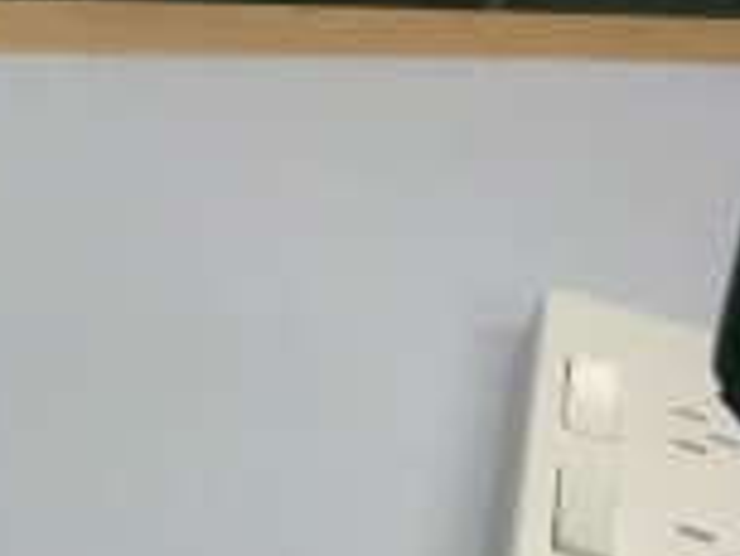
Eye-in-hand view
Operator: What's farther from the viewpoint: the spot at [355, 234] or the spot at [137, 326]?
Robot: Of the spot at [355, 234] and the spot at [137, 326], the more remote from the camera is the spot at [355, 234].
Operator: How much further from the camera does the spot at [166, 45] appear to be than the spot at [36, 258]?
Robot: The offset in depth of the spot at [166, 45] relative to the spot at [36, 258] is 17.9 cm.
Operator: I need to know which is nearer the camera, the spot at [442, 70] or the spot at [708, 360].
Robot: Between the spot at [442, 70] and the spot at [708, 360], the one that comes first in depth is the spot at [708, 360].
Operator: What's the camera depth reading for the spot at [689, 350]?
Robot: In this image, the depth of the spot at [689, 350] is roughly 34.2 cm.
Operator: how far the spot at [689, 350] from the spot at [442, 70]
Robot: The spot at [689, 350] and the spot at [442, 70] are 23.3 cm apart.
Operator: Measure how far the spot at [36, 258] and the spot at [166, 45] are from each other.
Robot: Between the spot at [36, 258] and the spot at [166, 45], the distance is 21.2 cm.
